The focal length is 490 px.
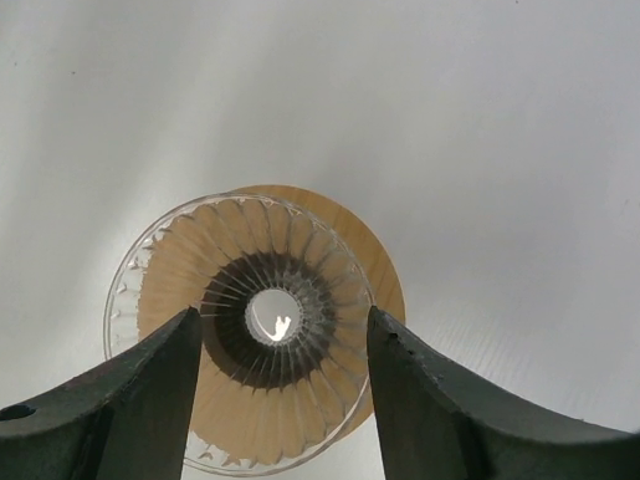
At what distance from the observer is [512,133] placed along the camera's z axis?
34.7 cm

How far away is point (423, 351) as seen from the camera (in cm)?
10.9

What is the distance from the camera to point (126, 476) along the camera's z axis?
0.077 meters

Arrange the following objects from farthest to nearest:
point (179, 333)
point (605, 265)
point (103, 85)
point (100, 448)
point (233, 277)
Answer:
point (103, 85) > point (605, 265) > point (233, 277) > point (179, 333) > point (100, 448)

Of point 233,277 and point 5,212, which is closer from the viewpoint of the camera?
point 233,277

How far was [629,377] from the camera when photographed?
1.080ft

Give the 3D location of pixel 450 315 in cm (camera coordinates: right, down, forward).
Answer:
(9.1, 5.3, 34.4)

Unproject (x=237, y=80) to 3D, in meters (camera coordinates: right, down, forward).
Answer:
(-0.062, -0.121, 0.370)

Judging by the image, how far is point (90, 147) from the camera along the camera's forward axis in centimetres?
37.9

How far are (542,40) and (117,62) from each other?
31.8 centimetres

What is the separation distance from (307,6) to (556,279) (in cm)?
26.6

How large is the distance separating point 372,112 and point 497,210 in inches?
4.44

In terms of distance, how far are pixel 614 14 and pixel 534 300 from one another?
0.204m

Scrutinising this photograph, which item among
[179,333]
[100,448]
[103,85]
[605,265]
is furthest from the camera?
[103,85]

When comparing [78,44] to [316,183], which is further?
[78,44]

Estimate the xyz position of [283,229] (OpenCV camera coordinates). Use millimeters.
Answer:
(-14, -4, 188)

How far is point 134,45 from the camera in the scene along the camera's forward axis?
1.250ft

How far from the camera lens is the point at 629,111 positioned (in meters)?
0.340

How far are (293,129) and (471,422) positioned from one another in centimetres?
31.6

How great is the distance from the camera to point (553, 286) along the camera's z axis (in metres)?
0.338

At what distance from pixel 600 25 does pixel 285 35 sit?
0.725 feet

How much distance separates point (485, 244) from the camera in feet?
1.129

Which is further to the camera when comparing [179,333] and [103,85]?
[103,85]
